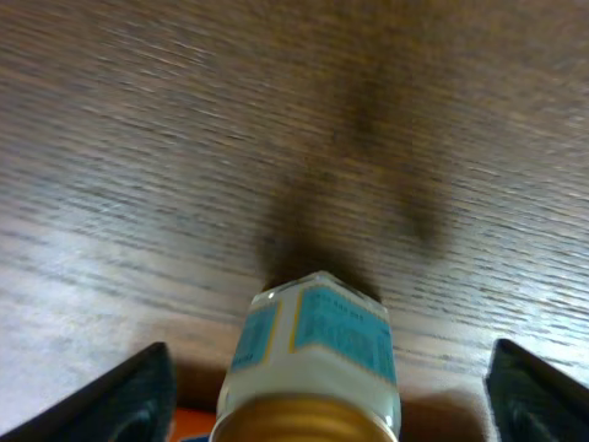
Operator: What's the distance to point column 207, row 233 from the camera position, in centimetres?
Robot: Approx. 11.3 centimetres.
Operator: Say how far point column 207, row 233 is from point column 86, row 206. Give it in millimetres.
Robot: Approx. 34 millimetres.
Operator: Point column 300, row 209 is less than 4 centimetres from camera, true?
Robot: No.
